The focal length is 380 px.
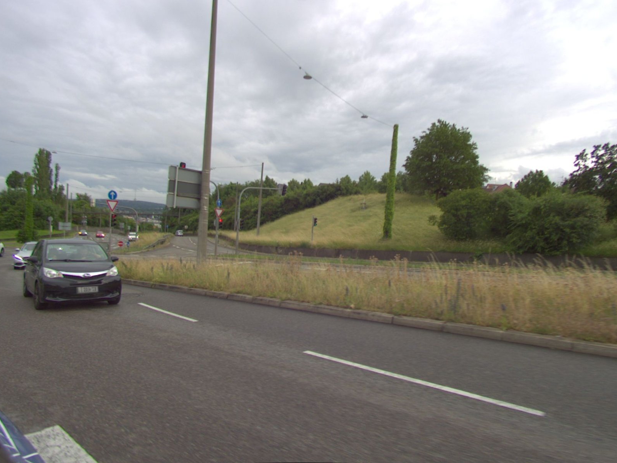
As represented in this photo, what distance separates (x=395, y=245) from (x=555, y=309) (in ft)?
82.0

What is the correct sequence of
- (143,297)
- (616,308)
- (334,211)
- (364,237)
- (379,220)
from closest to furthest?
1. (616,308)
2. (143,297)
3. (364,237)
4. (379,220)
5. (334,211)

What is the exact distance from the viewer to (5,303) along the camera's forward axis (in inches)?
377

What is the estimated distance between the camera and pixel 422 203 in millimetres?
45896

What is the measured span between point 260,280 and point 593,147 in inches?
2371

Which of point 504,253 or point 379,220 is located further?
point 379,220

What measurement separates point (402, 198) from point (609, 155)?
98.2 feet

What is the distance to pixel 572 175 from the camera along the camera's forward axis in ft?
182

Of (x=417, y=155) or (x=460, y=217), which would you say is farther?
(x=417, y=155)

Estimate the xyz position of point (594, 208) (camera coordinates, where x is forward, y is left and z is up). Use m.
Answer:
(24.43, -18.02, 1.37)

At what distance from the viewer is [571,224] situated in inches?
955

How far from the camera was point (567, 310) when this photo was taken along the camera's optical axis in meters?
6.79

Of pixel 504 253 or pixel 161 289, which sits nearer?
pixel 161 289

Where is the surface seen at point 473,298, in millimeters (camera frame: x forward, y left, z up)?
(9132, -3889, -1533)

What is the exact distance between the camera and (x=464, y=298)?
26.5 ft

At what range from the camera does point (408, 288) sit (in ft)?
30.2

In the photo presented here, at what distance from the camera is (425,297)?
840 centimetres

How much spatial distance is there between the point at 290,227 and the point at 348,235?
1683 centimetres

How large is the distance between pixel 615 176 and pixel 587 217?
31115 millimetres

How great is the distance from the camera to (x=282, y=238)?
43.0 meters

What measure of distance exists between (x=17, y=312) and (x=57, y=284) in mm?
918

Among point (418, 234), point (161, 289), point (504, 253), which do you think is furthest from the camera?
point (418, 234)

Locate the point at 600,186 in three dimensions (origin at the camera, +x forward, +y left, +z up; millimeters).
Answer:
(50037, -37672, 5606)
